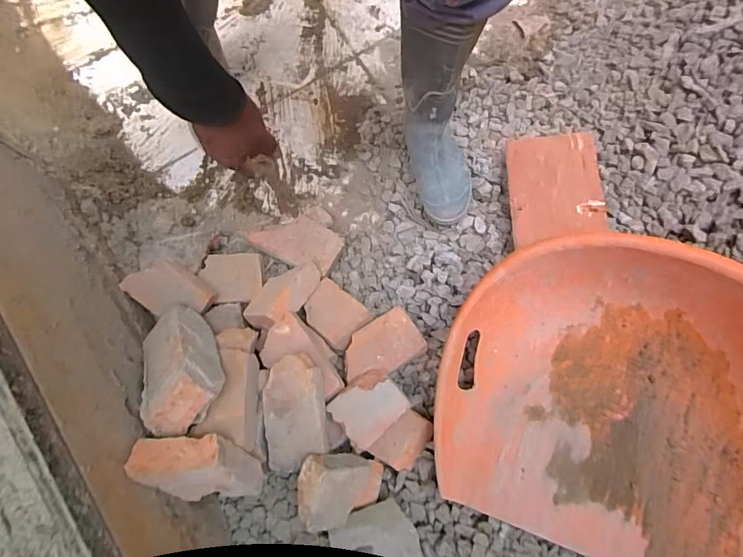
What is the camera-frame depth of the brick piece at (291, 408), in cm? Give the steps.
Edge pixels: (287, 355), (298, 470)
True span across the line of sight ~ 16.5 cm
Span in pixels = sqrt((298 - 287)**2 + (470 - 355)**2) = 116 px
Focal length ~ 460 px
Depth = focal length * true span / span in pixels = 460 * 16.5 / 116 = 65.4 cm
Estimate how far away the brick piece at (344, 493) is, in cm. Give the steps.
Edge pixels: (296, 488), (380, 488)
True span across the line of sight ~ 11.9 cm
Span in pixels = 380 - 296 = 84 px
Depth = focal length * true span / span in pixels = 460 * 11.9 / 84 = 65.2 cm
